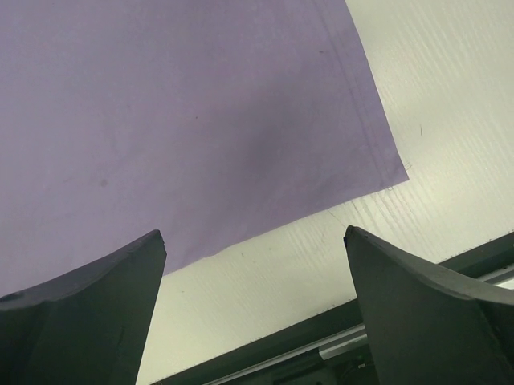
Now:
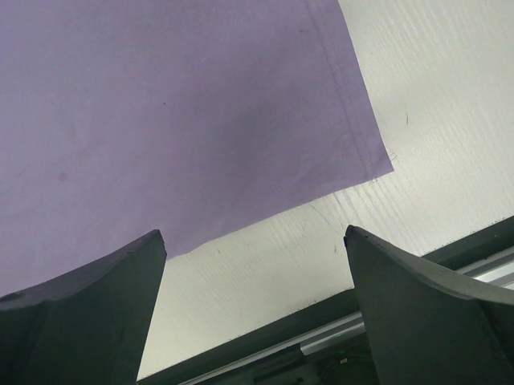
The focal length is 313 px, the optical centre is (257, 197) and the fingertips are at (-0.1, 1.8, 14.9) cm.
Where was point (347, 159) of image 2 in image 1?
[364, 168]
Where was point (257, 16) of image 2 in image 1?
[281, 39]
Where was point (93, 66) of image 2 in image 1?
[135, 84]
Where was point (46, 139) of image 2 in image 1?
[91, 149]
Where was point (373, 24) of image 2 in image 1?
[387, 45]
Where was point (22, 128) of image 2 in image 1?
[71, 139]
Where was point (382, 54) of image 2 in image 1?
[396, 72]
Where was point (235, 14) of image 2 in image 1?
[261, 37]
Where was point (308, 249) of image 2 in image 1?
[328, 254]
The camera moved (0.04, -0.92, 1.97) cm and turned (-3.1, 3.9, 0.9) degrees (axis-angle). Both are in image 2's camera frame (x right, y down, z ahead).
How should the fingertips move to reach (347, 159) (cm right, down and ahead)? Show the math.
Same point in image 1: (364, 168)
Lens distortion: small
With the camera's turn undone = (364, 168) rotated by (3.1, -3.9, -0.9) degrees = (341, 150)
Parallax in y = 150 - 159 = -9 px, too small to triangulate
Depth by eye: about 24.2 cm
Right of the camera = (x - centre x) * depth / focal length = (347 - 257) * 24.2 / 313 = 7.0 cm
Down from the camera = (y - centre y) * depth / focal length = (159 - 197) * 24.2 / 313 = -2.9 cm
Offset = (right, down, depth) - fingertips = (7.0, -2.9, 24.2) - (-0.1, 1.8, 14.9) = (7.1, -4.7, 9.3) cm
Between the fingers? no
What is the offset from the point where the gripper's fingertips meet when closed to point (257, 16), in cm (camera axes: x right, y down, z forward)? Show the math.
Same point in image 1: (281, 39)
Lens distortion: small
With the camera's turn undone = (281, 39) rotated by (3.1, -3.9, -0.9) degrees = (257, 17)
Parallax in y = 17 - 16 = 1 px, too small to triangulate
Depth by eye: about 22.1 cm
Right of the camera = (x - centre x) * depth / focal length = (257 - 257) * 22.1 / 313 = 0.0 cm
Down from the camera = (y - centre y) * depth / focal length = (16 - 197) * 22.1 / 313 = -12.8 cm
Offset = (right, down, depth) - fingertips = (0.0, -12.8, 22.1) - (-0.1, 1.8, 14.9) = (0.1, -14.6, 7.2) cm
Between the fingers? no
